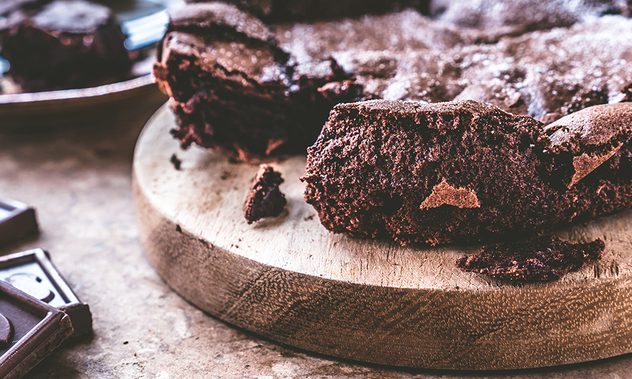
Compute the norm of the vector from point (355, 160) to the small cake fragment at (532, 259).
=> 2.2 inches
Looking at this photo, what's the depth of the small cake fragment at (532, 259)?
=> 7.9 inches
What's the 3D distance point (332, 143) to point (405, 285)?
=> 1.8 inches
does point (311, 325) sit further than 5 inches away from the lens
=> Yes
What distance is point (332, 143) from the camera at?
=> 8.3 inches
